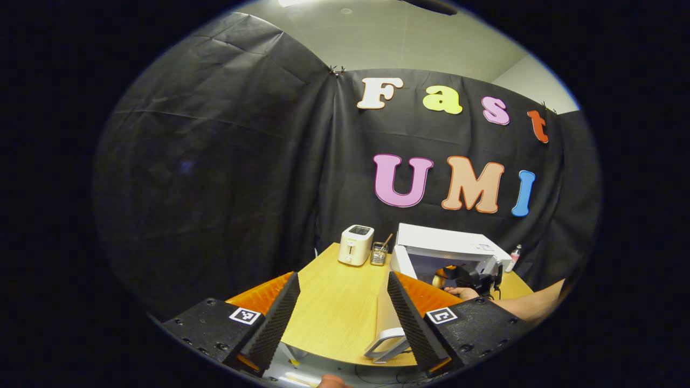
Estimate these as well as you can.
I'm wondering how far the spot at (x=367, y=158) is from the spot at (x=399, y=164). (in m)
Answer:
0.177 m.
I'm wondering how far the spot at (x=372, y=102) is from the spot at (x=409, y=164). (in m)
Answer:
0.486 m.
I'm wondering how far the spot at (x=229, y=163) is from the spot at (x=212, y=269). (in m)
Answer:
0.426 m.
I need to know: is the spot at (x=229, y=163) nearer the camera than the spot at (x=457, y=110) is?
Answer:
Yes.
From the camera, how far is the spot at (x=367, y=158)? (in m)
Answer:
0.896 m.
Say which is more distant from the camera: the spot at (x=372, y=102) or the spot at (x=212, y=269).
Answer:
The spot at (x=372, y=102).
Find the depth of the spot at (x=409, y=164). (in m)
Answer:
0.818 m.
